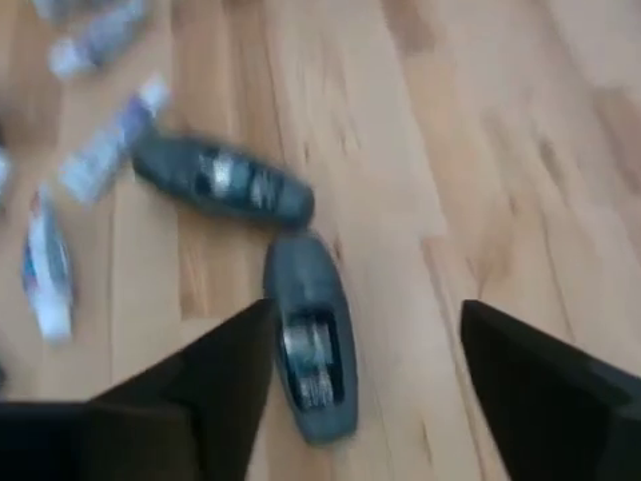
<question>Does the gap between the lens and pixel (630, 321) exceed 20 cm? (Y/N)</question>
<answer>Y</answer>
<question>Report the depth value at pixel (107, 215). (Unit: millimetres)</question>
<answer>It's about 299 mm away.</answer>
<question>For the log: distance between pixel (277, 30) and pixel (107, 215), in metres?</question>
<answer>Somewhere around 0.198 m.</answer>
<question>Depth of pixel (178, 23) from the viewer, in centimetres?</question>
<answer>The depth is 36.4 cm.</answer>
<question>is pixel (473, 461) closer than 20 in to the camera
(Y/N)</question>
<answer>Y</answer>
